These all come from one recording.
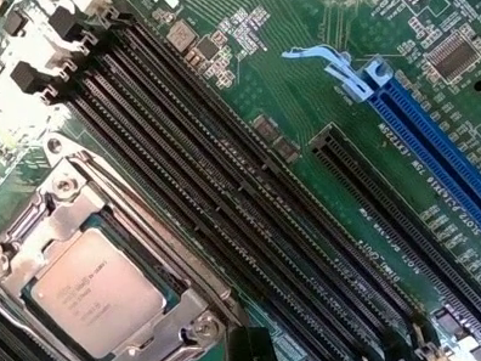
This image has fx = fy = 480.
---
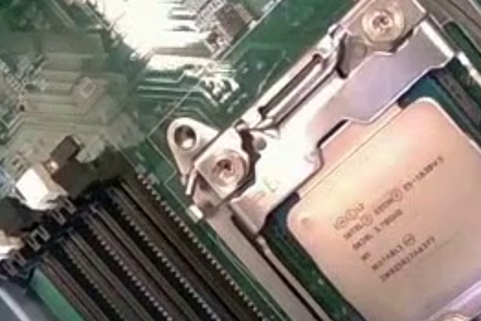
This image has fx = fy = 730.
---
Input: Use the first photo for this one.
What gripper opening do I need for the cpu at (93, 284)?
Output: About 0.04 m
